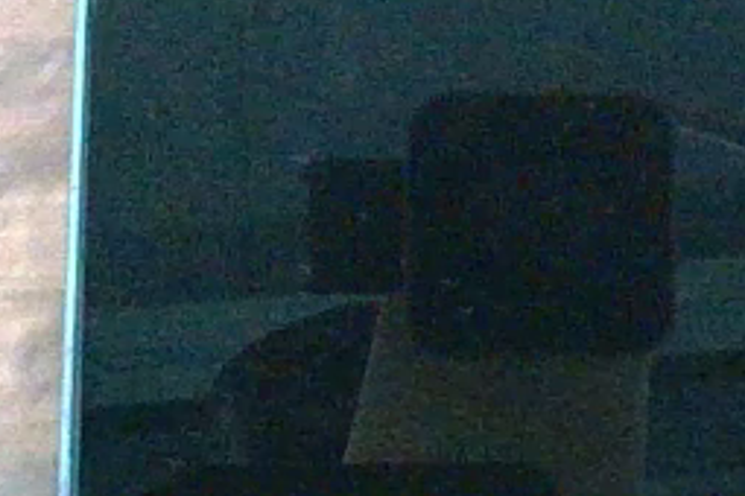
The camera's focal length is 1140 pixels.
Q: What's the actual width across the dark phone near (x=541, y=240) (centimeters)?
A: 2.1 cm.
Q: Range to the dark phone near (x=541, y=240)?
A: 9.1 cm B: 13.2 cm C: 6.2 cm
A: A
